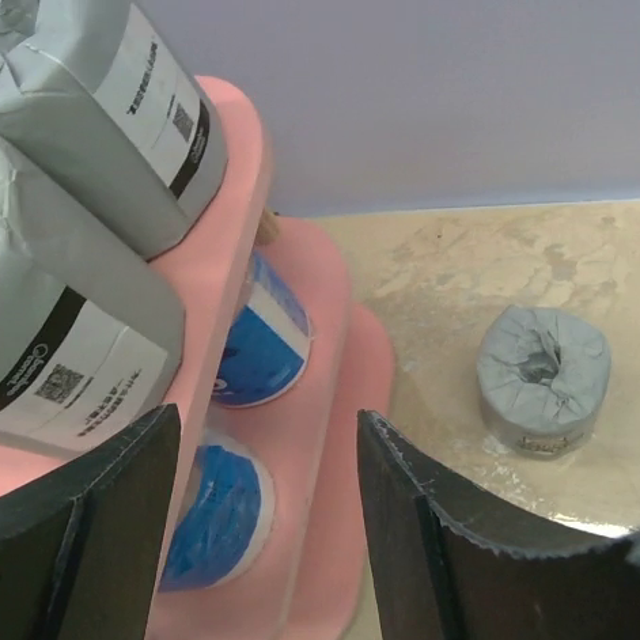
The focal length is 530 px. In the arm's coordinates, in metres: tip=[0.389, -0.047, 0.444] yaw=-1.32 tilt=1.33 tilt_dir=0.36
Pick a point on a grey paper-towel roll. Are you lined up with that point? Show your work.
Grey paper-towel roll: pixel (10, 325)
Going straight down, the gripper lands at: (453, 541)
Error right in the image ≈ -0.083 m
Error up in the image ≈ 0.034 m
Image right, in the arm's axes = (cos(yaw), sin(yaw)) = (cos(-1.32), sin(-1.32)) = (0.248, -0.969)
Image up, in the arm's axes = (-sin(yaw), cos(yaw)) = (0.969, 0.248)
Move = error right · image right + error up · image up = -0.083 · (0.248, -0.969) + 0.034 · (0.969, 0.248) = (0.012, 0.089) m
Goal = tip + move = (0.389, -0.047) + (0.012, 0.089) = (0.401, 0.042) m
Distance to move = √(0.012² + 0.089²) = 0.090 m
Lined up (within 0.02 m)? 0.090 ≥ 0.02, so no
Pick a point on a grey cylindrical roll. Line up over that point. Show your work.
Grey cylindrical roll: pixel (545, 360)
Going straight down, the gripper lands at: (453, 541)
Error right in the image ≈ 0.104 m
Error up in the image ≈ 0.127 m
Image right, in the arm's axes = (cos(yaw), sin(yaw)) = (cos(-1.32), sin(-1.32)) = (0.248, -0.969)
Image up, in the arm's axes = (-sin(yaw), cos(yaw)) = (0.969, 0.248)
Move = error right · image right + error up · image up = 0.104 · (0.248, -0.969) + 0.127 · (0.969, 0.248) = (0.149, -0.069) m
Goal = tip + move = (0.389, -0.047) + (0.149, -0.069) = (0.538, -0.116) m
Distance to move = √(0.149² + (-0.069)²) = 0.164 m
Already lined up (within 0.02 m)? 0.164 ≥ 0.02, so no
